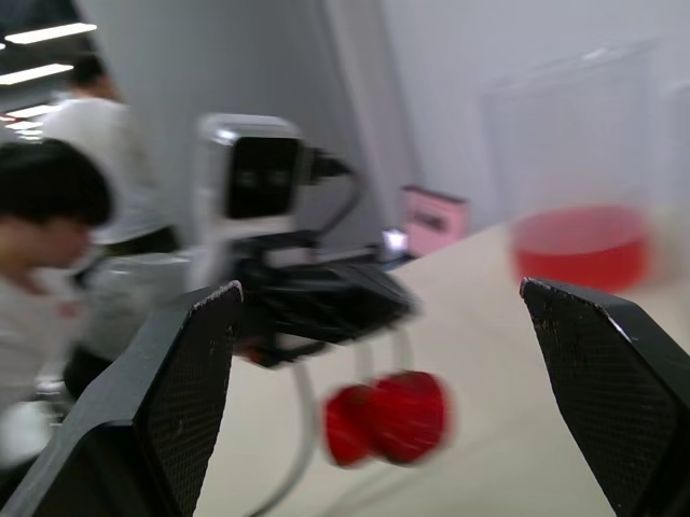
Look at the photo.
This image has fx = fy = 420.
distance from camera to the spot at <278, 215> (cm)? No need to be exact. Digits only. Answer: 23
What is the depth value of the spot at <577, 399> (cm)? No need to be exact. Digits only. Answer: 8
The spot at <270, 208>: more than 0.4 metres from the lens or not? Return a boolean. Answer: false
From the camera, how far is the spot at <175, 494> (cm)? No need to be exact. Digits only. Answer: 6
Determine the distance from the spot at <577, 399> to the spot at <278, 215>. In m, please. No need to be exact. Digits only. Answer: 0.17
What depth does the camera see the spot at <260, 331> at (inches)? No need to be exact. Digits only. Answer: 8
